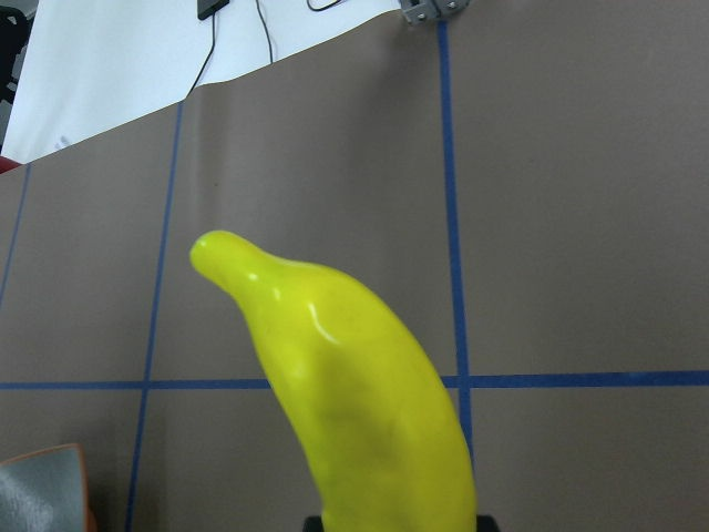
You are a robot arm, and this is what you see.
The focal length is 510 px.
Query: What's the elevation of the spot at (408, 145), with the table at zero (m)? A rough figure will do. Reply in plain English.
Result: It's 0.00 m up.
